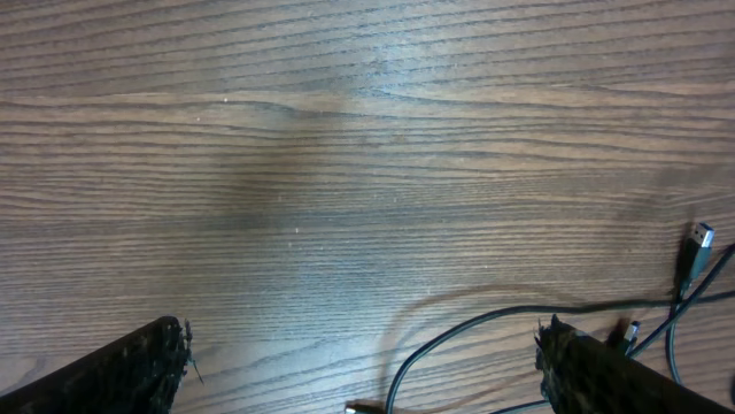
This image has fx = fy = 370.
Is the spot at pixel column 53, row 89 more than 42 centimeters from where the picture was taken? No.
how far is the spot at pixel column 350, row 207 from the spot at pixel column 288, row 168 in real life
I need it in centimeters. That's roughly 4.5 centimeters.
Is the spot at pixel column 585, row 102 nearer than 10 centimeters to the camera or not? No.
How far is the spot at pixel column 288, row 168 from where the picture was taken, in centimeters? Its depth is about 22.8 centimeters.
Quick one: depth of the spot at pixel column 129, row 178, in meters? Somewhere near 0.221 meters.
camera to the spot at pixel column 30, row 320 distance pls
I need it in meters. I'd say 0.238 meters.
